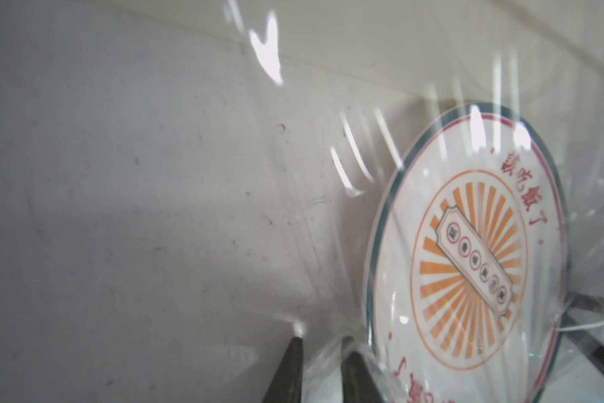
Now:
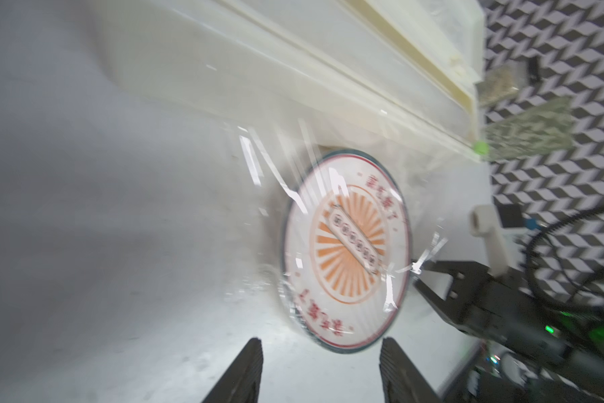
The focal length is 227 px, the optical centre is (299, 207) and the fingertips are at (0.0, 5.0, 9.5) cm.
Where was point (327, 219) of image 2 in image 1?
[438, 232]
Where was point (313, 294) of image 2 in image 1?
[414, 364]
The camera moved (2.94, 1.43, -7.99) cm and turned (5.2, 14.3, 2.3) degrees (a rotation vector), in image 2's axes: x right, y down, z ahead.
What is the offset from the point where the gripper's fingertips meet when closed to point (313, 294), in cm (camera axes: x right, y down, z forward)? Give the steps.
In image 1: (414, 364)
Lens distortion: small
Without the rotation = (414, 364) rotated by (-5.2, -14.3, -2.3) degrees = (361, 376)
Shift in y = 376 - 294 = 82 px
Pixels from centre = 376 - 207 = 169 px
Depth = (focal length * move down - pixels from centre * move ahead) / shift = (227 * 1.43 - 169 * (-7.99)) / 82 = (324.61 - (-1350.31)) / 82 = 1674.92 / 82 = 20.4 cm
Right of the camera: about 1.3 cm
Down from the camera: about 7.4 cm
From the fingertips = (right, down, depth) - fingertips = (1.3, 7.4, 20.4) - (0.0, 5.0, 9.5) = (1.3, 2.4, 10.9) cm
If I closed now, would that point be between the fingertips? no
